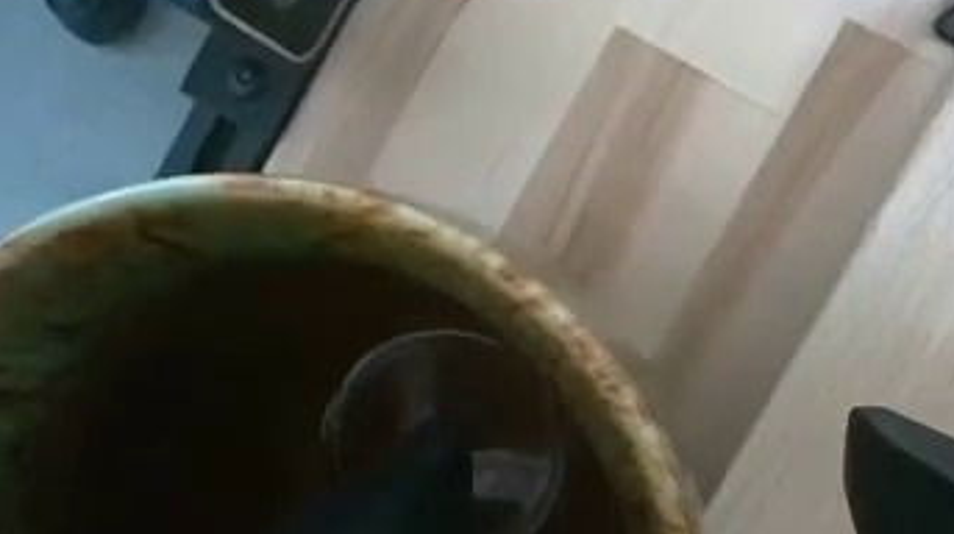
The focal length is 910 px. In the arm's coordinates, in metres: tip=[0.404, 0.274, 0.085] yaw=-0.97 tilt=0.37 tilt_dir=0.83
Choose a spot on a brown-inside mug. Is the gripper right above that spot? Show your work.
Brown-inside mug: pixel (65, 443)
Spot straight below the gripper: (660, 436)
Offset right in the image ≈ -0.083 m
Offset up in the image ≈ -0.004 m
Image right, in the arm's axes = (cos(yaw), sin(yaw)) = (cos(-0.97), sin(-0.97)) = (0.565, -0.825)
Image up, in the arm's axes = (-sin(yaw), cos(yaw)) = (0.825, 0.565)
Move = offset right × image right + offset up × image up = -0.083 × (0.565, -0.825) + (-0.004) × (0.825, 0.565) = (-0.050, 0.066) m
Goal = tip + move = (0.404, 0.274) + (-0.050, 0.066) = (0.354, 0.340) m
Length of the move = √((-0.050)² + 0.066²) = 0.083 m
Lined up (within 0.02 m)? 0.083 ≥ 0.02, so no
